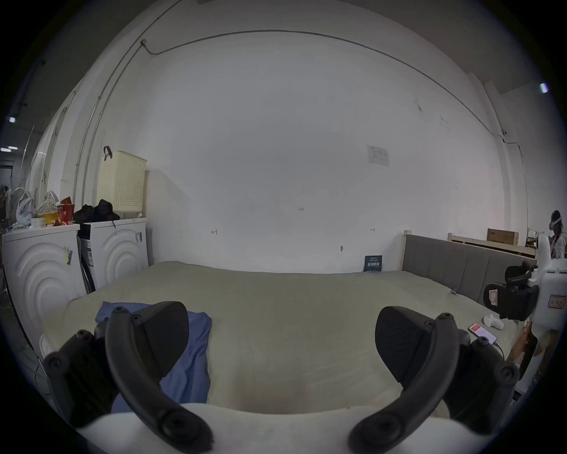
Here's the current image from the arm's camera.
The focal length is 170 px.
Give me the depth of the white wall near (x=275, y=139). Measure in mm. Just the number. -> 1035
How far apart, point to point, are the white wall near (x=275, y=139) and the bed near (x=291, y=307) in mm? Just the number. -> 1009
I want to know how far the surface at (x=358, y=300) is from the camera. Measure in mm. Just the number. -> 652
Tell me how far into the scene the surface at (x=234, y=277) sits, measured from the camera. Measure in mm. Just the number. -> 880
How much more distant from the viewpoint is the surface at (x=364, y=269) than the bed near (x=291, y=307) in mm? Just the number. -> 491
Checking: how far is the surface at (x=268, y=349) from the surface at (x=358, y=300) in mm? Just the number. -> 464
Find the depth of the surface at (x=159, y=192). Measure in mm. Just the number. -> 983
